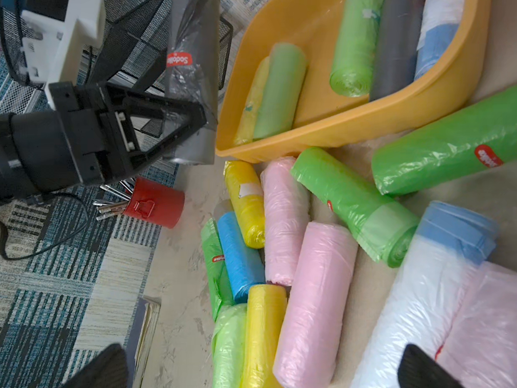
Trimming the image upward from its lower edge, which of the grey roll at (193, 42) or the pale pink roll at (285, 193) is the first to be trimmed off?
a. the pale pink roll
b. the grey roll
a.
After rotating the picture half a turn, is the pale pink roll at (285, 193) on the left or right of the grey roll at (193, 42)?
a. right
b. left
b.
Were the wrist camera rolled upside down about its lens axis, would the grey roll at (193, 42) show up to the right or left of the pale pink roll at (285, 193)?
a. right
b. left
a.
